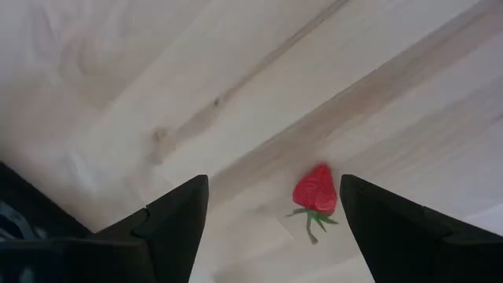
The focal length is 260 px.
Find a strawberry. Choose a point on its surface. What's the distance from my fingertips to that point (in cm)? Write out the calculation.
Where the fingertips would meet: at (277, 188), depth ≈ 11.0 cm
Strawberry: at (315, 195), depth ≈ 18.5 cm
Ahead = object depth - fingertip depth = 18.5 - 11.0 = 7.5 cm
Right of the fingertips ≈ 3.5 cm
Down from the fingertips ≈ 1.8 cm
Total distance = sqrt(ahead^2 + right^2 + down^2) = sqrt(7.5^2 + 3.5^2 + 1.8^2) = 8.5 cm
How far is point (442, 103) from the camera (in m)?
0.159
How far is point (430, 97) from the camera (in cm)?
15.9
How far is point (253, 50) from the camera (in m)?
0.162
